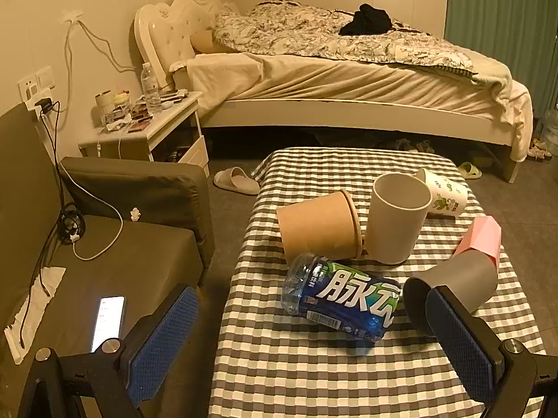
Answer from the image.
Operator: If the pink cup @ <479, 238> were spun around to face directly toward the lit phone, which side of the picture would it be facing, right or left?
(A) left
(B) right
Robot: A
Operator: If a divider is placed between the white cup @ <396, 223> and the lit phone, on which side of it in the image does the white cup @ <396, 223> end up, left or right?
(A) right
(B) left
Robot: A
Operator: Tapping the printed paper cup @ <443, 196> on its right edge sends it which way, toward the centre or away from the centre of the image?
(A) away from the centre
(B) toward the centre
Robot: B
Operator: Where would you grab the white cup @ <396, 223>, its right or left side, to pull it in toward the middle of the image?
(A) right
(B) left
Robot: B
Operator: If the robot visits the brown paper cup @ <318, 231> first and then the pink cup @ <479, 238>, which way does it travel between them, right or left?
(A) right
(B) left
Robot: A
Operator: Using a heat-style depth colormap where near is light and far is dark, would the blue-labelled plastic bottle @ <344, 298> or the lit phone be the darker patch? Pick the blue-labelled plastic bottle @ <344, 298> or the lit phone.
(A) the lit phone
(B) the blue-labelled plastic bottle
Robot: A
